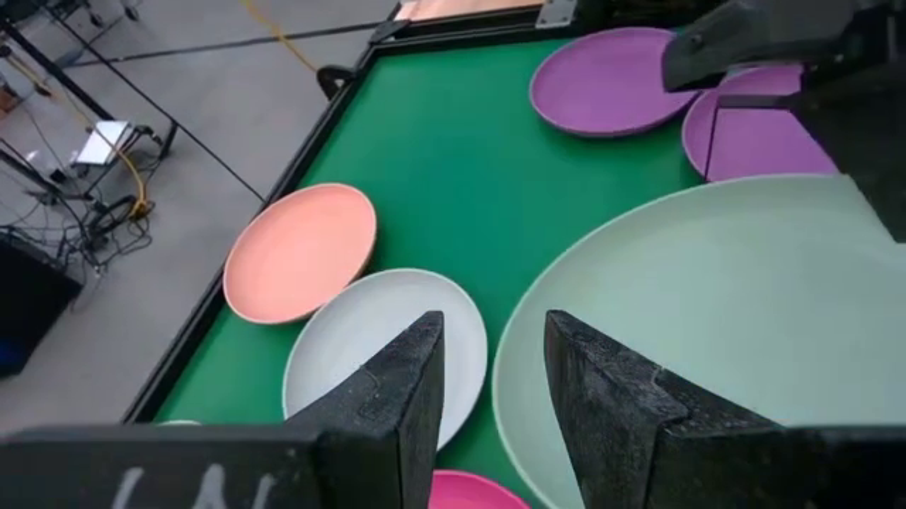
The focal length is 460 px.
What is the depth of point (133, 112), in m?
3.13
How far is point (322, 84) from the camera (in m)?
0.78
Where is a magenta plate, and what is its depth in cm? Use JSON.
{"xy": [766, 146], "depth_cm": 44.3}
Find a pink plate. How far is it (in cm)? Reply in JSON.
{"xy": [300, 253], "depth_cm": 55.4}
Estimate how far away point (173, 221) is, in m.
2.26
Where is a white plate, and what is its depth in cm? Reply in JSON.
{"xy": [357, 324], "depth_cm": 45.8}
